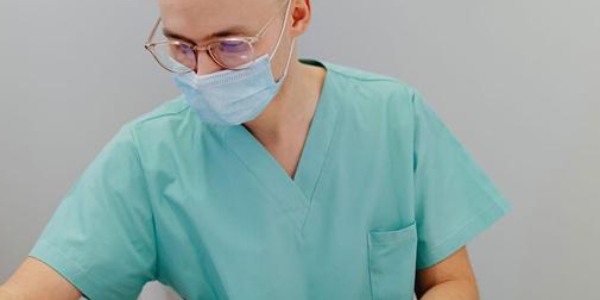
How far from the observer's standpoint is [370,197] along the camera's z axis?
138 cm

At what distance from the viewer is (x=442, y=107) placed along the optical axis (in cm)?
203

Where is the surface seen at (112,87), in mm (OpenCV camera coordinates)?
(-566, -188, 2658)

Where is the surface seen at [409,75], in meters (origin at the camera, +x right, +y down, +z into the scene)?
(0.26, -0.18, 2.15)

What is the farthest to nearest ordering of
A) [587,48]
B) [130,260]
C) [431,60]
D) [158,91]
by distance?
[158,91] → [431,60] → [587,48] → [130,260]

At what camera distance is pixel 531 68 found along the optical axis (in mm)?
1722

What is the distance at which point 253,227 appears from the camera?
132 centimetres

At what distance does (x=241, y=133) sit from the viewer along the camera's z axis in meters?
1.35

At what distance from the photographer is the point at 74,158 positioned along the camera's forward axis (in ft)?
8.67

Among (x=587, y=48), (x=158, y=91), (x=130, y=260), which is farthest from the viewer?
(x=158, y=91)

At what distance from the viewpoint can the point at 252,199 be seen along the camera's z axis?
4.36ft

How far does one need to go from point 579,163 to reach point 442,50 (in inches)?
19.8

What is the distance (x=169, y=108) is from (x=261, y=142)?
0.16 metres

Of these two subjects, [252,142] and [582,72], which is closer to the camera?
[252,142]

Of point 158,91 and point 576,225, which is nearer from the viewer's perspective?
point 576,225

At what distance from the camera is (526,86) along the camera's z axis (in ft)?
5.70

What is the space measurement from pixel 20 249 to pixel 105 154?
141 cm

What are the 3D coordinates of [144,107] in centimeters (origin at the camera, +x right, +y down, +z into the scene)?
(-48, -13, 272)

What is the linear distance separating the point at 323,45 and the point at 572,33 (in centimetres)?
108

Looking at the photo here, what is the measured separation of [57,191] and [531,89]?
150 cm

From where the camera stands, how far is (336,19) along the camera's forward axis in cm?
250

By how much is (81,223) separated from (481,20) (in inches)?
38.4

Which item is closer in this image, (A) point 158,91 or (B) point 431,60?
(B) point 431,60
